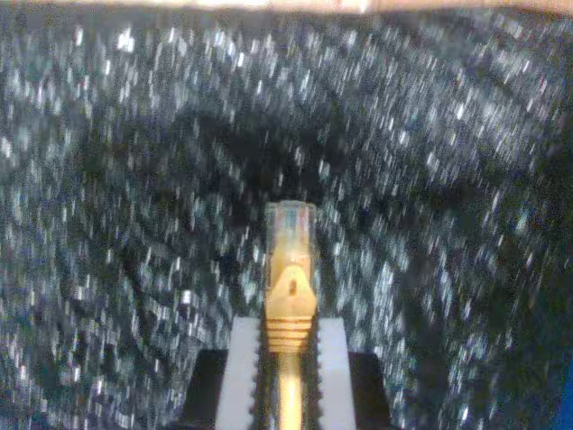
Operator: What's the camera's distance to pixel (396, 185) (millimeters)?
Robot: 179 mm
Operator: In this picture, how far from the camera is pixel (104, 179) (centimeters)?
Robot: 16.3 cm
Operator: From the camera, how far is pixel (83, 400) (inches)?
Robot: 7.4 in
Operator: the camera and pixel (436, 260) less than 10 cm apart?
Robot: no
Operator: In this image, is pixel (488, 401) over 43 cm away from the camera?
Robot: no
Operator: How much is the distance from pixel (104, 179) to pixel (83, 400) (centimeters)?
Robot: 7.9 cm
